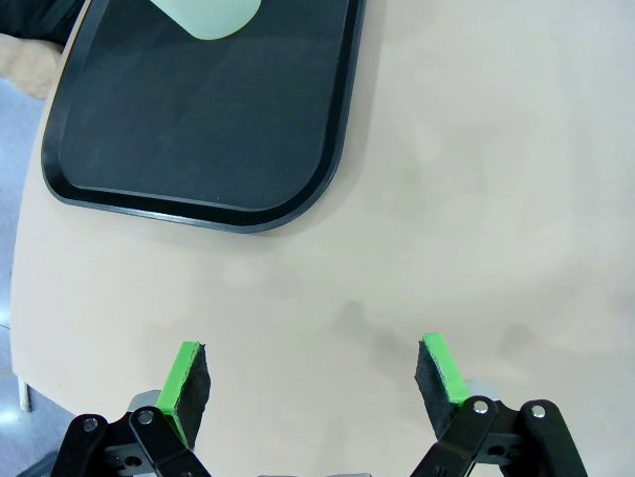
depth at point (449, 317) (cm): 21.2
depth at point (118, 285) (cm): 25.6
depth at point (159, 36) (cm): 26.1
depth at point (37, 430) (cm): 131.4
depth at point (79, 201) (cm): 25.4
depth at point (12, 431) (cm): 135.4
